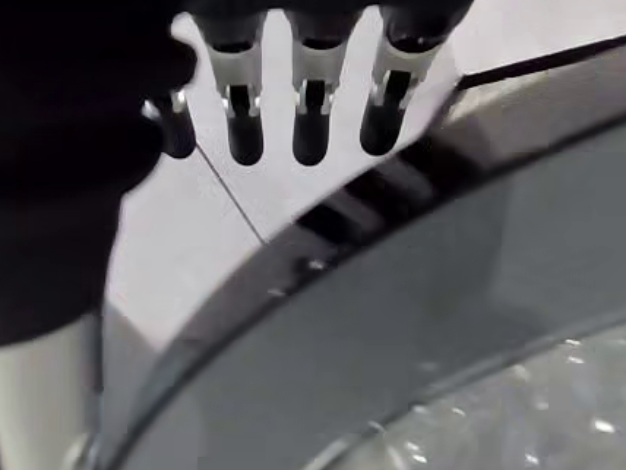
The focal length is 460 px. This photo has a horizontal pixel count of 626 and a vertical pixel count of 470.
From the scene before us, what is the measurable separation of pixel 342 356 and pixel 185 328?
0.037 metres

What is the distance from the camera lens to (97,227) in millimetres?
65

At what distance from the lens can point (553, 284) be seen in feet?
0.298

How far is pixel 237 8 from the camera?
0.076m

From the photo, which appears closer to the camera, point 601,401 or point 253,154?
point 601,401

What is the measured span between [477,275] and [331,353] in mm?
34

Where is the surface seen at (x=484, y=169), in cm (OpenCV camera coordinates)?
(3.0, -1.2, 8.2)

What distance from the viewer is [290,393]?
0.334 ft

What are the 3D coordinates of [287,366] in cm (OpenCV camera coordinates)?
(-0.6, 2.9, 9.8)

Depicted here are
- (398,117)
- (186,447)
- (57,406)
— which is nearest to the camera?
(57,406)

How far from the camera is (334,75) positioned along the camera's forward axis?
16.5 cm

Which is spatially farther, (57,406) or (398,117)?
(398,117)

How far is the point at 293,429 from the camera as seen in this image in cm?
10.7

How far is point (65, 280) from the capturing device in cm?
6.6

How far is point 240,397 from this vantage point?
0.330 feet

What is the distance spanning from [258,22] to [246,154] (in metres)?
0.065

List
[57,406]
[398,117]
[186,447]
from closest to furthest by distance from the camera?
[57,406] < [186,447] < [398,117]

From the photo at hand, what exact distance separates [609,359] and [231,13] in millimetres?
132

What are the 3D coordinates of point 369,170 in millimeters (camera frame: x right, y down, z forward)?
(12, -13, 97)

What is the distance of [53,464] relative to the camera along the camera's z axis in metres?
0.079

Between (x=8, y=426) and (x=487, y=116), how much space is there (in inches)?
3.90

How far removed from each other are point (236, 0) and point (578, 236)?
73 mm

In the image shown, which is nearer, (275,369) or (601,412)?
(275,369)
